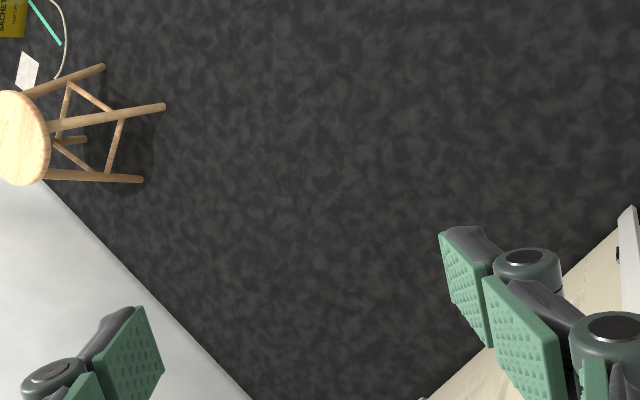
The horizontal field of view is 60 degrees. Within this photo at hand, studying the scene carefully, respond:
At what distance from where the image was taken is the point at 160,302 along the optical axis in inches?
86.83

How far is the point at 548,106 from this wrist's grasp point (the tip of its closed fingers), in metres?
1.404

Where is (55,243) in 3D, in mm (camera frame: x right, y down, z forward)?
(-1016, 167, 2144)

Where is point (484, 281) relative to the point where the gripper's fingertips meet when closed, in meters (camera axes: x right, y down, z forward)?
(0.046, -0.017, -0.030)

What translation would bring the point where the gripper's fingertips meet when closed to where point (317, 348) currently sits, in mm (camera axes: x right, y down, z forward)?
(-2, 472, 1745)

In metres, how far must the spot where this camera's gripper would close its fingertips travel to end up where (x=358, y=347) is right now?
1.733

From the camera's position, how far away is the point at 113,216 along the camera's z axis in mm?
2215

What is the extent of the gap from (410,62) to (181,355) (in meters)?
1.336

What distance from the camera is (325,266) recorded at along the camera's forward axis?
71.71 inches

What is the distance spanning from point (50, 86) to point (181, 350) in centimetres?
103.8

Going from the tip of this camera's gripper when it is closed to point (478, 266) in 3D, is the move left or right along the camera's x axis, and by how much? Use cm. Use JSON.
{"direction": "right", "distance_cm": 4.8}

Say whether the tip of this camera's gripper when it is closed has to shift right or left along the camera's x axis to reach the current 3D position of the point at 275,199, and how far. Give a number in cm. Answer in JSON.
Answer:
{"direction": "left", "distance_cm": 14.1}

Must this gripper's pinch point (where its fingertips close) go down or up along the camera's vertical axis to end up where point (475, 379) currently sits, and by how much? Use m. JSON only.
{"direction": "down", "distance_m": 0.422}

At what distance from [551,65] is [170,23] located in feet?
3.979

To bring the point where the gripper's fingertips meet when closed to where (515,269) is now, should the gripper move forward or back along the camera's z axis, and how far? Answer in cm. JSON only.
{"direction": "back", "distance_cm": 3.1}

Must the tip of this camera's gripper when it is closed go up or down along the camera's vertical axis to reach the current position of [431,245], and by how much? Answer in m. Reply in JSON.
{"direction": "down", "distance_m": 0.097}

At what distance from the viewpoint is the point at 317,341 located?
74.98 inches

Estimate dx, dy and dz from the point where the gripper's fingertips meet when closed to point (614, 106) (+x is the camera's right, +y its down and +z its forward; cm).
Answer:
(71.7, -26.2, 118.1)

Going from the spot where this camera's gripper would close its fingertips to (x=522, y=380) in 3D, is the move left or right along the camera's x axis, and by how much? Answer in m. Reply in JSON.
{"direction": "right", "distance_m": 0.051}

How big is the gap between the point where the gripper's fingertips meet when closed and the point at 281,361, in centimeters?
191.2
